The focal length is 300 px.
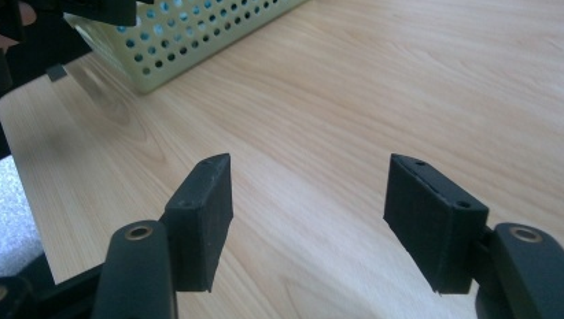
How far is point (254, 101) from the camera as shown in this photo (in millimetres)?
271

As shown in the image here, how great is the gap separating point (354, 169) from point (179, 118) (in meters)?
0.168

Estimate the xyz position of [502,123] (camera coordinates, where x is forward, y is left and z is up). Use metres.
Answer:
(0.202, -0.152, 0.025)

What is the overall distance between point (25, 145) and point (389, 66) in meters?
0.359

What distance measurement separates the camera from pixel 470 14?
0.305 metres

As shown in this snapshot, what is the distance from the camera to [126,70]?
0.291 meters

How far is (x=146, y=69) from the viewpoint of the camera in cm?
30.1

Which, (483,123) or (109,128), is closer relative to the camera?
(483,123)

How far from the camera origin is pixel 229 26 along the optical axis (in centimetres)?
34.3

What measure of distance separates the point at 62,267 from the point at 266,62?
24.6 cm

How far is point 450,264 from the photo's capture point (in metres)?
0.073

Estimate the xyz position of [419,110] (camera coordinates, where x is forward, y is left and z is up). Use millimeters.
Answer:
(226, -104, 38)

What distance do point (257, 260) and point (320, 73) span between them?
0.186 m

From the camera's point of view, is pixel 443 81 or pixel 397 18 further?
pixel 397 18

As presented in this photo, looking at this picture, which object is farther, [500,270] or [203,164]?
[203,164]

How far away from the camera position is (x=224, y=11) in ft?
1.087

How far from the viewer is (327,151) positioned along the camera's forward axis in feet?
0.704
